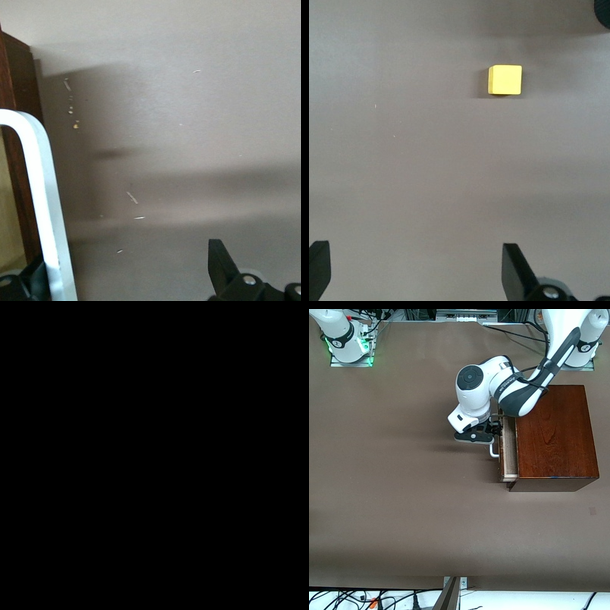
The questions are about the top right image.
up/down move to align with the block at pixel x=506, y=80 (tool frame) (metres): up: 0.128
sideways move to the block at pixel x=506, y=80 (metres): right: 0.132
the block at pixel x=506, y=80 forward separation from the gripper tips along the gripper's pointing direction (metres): 0.361
